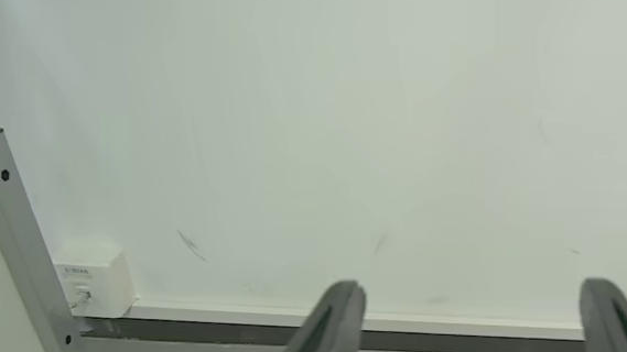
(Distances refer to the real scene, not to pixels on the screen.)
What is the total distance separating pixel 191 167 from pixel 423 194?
31.1cm

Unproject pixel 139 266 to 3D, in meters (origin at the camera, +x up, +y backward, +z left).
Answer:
(-0.138, -0.874, 0.250)

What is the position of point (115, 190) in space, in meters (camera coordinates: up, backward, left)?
(-0.025, -0.828, 0.261)

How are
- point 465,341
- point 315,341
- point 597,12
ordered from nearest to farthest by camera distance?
point 315,341 < point 597,12 < point 465,341

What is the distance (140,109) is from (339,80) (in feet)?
0.851

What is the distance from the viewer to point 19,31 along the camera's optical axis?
30.14 inches

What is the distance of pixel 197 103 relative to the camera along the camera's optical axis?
74.6cm

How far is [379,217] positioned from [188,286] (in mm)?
321

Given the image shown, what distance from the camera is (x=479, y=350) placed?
78.9 cm

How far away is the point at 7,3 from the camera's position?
2.477 ft

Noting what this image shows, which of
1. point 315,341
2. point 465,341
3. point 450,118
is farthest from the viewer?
point 465,341

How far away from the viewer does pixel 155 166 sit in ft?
2.618

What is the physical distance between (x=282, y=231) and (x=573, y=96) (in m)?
0.434

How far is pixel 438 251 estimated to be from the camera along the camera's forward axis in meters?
0.744

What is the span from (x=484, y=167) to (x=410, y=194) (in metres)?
0.106

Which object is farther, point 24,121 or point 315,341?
point 24,121

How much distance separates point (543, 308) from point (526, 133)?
28.0 centimetres

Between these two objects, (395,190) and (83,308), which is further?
(83,308)

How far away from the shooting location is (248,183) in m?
0.774

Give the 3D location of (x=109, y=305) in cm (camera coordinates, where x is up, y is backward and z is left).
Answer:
(-19.1, -85.6, 28.8)

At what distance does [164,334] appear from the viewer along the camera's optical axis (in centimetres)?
89.5

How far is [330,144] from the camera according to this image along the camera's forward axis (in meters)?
0.722

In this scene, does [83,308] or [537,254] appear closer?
[537,254]
